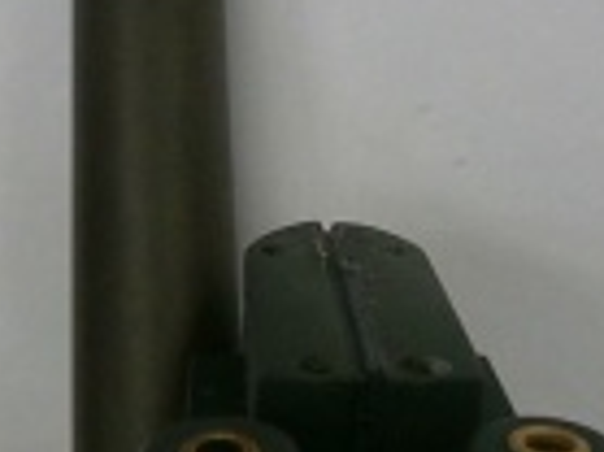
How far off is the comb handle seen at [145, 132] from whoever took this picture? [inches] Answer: Its depth is about 4.4 inches.
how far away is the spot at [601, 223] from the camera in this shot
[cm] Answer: Looks like 10.7 centimeters.
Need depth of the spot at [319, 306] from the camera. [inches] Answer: It's about 3.5 inches away.
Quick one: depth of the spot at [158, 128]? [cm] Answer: Approximately 11.3 centimeters.
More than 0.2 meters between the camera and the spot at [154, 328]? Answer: nope
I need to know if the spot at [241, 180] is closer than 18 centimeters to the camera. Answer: yep
